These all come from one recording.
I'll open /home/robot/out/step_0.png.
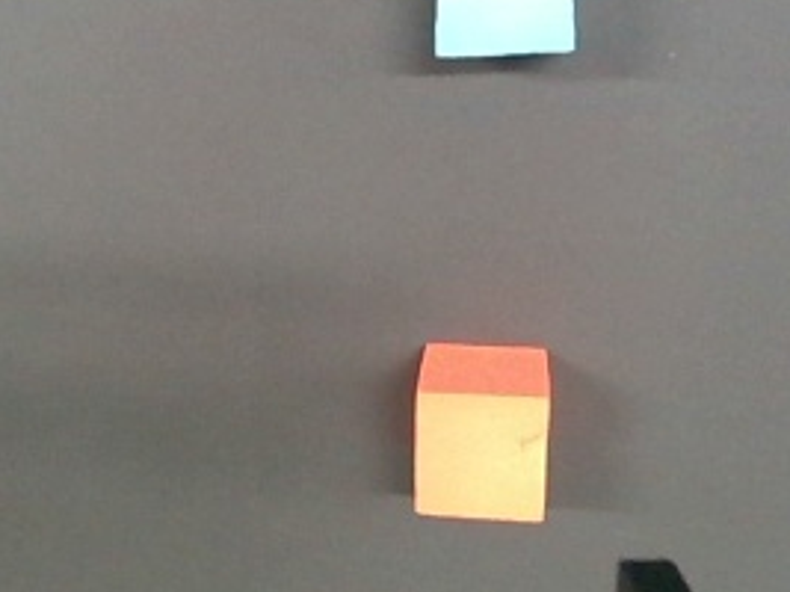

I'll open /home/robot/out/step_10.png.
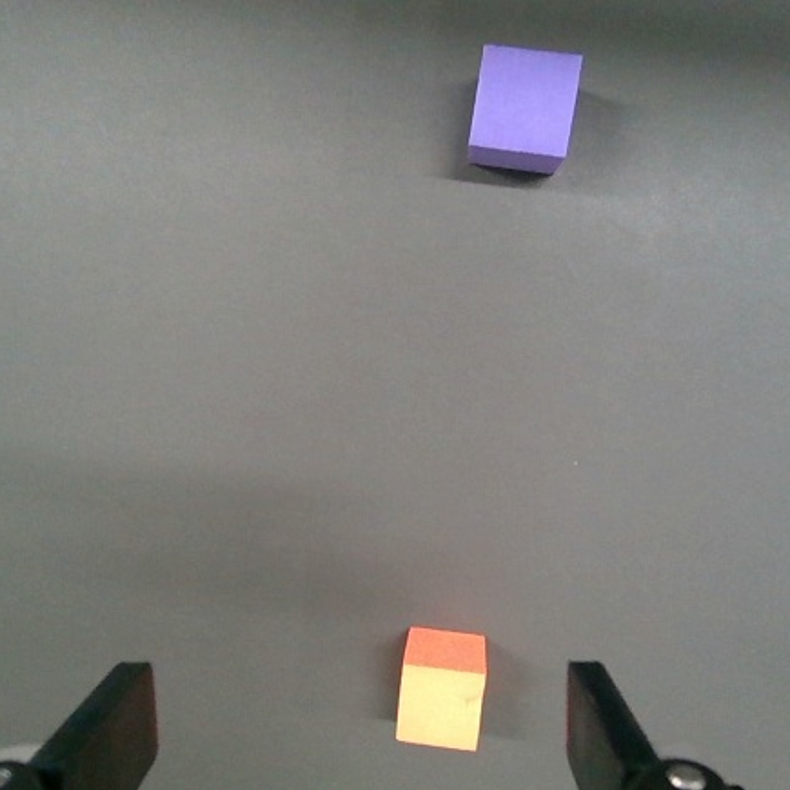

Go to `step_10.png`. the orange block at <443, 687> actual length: 9 cm
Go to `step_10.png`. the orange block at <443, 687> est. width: 6 cm
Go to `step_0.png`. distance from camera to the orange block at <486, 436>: 52 cm
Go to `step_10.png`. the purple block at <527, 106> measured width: 6 cm
